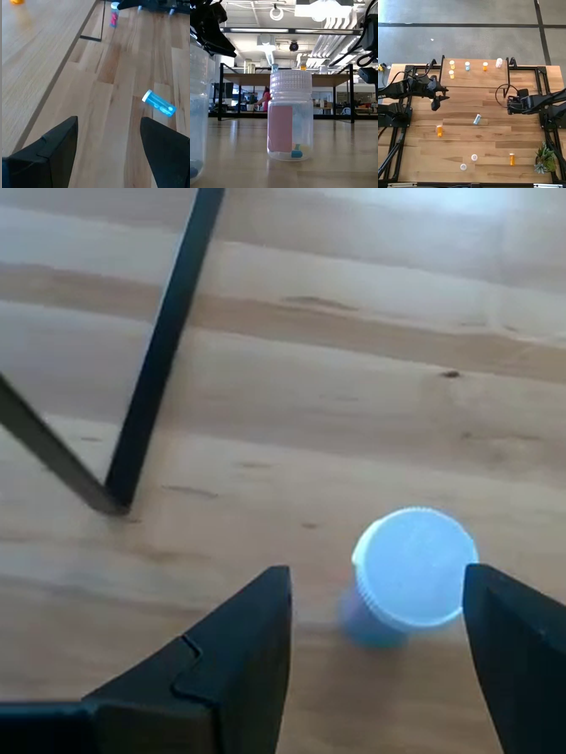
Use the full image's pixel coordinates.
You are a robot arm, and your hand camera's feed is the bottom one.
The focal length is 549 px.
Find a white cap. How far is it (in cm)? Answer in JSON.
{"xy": [415, 569], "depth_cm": 11.4}
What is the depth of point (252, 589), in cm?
9.3
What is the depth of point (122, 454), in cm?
18.3
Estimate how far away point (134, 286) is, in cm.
20.7
